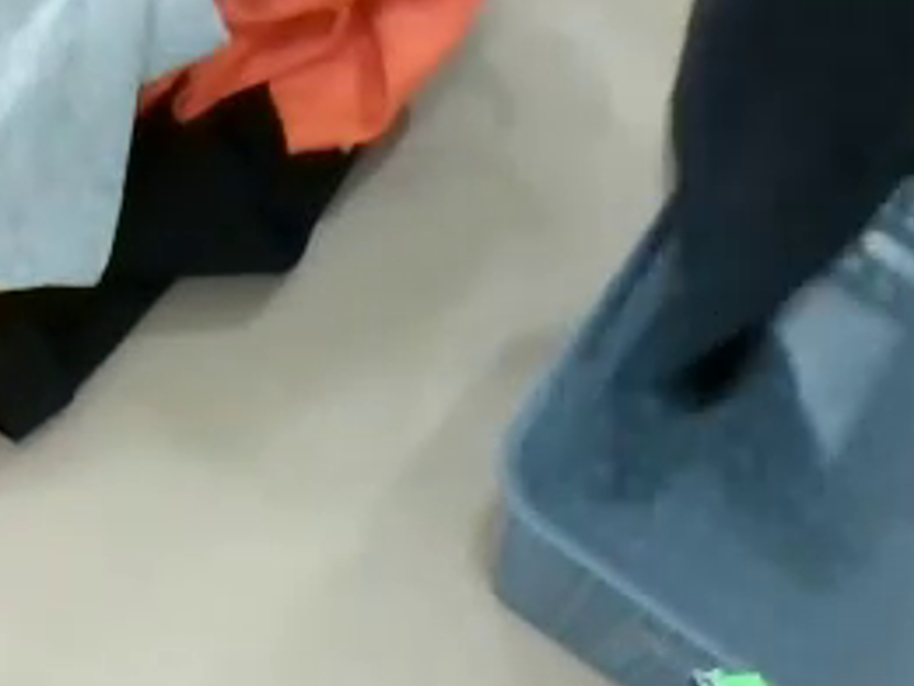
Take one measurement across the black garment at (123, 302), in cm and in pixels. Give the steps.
Physical span ≈ 16.1 cm
Edge pixels: (9, 435), (279, 122)
Span in the image = √((279 − 9)² + (435 − 122)²) = 413 px
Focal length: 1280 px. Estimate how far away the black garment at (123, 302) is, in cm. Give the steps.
Distance from the camera = focal length × physical span / span in the image = 1280 × 16.1 / 413 = 49.9 cm
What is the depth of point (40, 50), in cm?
41.8
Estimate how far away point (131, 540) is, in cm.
46.7
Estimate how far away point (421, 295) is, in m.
0.51
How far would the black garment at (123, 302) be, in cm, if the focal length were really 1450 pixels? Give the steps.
Distance from the camera = focal length × physical span / span in the image = 1450 × 16.1 / 413 = 56.5 cm
